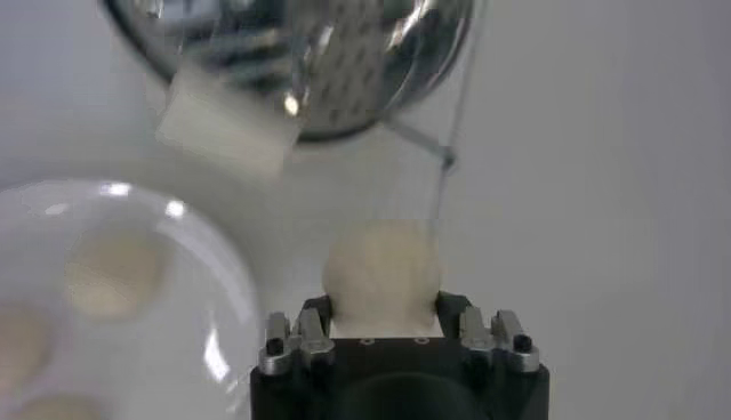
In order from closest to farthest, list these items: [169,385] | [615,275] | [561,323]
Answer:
1. [169,385]
2. [561,323]
3. [615,275]

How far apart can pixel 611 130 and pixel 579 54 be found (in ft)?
0.527

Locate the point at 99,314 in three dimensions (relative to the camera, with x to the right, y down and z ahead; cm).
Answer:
(-26.2, 9.5, 36.4)

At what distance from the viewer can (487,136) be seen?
0.580m

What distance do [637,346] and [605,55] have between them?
56.3cm

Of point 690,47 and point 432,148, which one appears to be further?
point 690,47

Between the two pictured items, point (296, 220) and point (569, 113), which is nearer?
point (296, 220)

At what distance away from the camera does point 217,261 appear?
400mm

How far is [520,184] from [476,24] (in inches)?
11.06

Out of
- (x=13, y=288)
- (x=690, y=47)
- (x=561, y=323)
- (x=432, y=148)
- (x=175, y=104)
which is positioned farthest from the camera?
(x=690, y=47)

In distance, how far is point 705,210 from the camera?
80.7cm

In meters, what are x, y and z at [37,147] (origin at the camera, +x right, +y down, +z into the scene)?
(-0.311, -0.065, 0.349)

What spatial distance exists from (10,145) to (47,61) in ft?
0.287

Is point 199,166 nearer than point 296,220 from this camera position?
Yes

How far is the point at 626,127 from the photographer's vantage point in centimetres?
74.0

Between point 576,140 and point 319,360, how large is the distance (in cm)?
67.3

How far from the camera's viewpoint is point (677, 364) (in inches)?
29.75

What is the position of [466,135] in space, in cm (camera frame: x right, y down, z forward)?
(14.8, -12.3, 56.8)

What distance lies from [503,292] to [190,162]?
18.71 inches

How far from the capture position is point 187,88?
23.1 centimetres

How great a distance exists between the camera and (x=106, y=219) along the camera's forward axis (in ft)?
1.183

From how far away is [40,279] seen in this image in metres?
0.343

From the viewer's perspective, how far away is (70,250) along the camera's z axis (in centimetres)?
35.3
